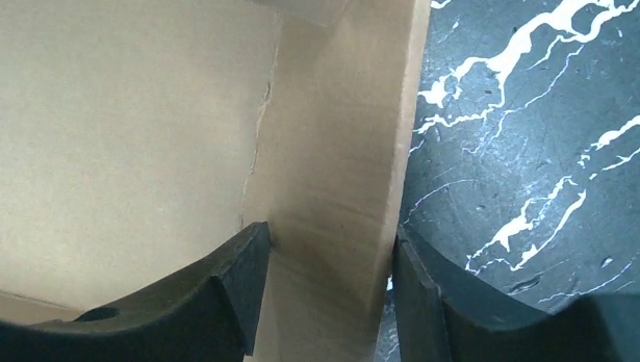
<question>Distance from camera: which is greater, pixel (619,279) or pixel (336,346)?
[1] pixel (619,279)
[2] pixel (336,346)</question>
<answer>1</answer>
<question>Is the camera closer to pixel (515,288) than to pixel (357,103)?
[1] Yes
[2] No</question>
<answer>2</answer>
<question>Seen from the camera, which is farther off, pixel (246,307) or pixel (622,163)?
[1] pixel (246,307)
[2] pixel (622,163)</question>
<answer>2</answer>
<question>I want to know how far pixel (630,48) is from the camera.
[1] 11 centimetres
[2] 17 centimetres</question>
<answer>2</answer>
<question>If you stretched a string from pixel (336,346) straight to pixel (515,288), how long would it be?
[1] 9 centimetres
[2] 39 centimetres
[3] 19 centimetres
[4] 5 centimetres</question>
<answer>1</answer>
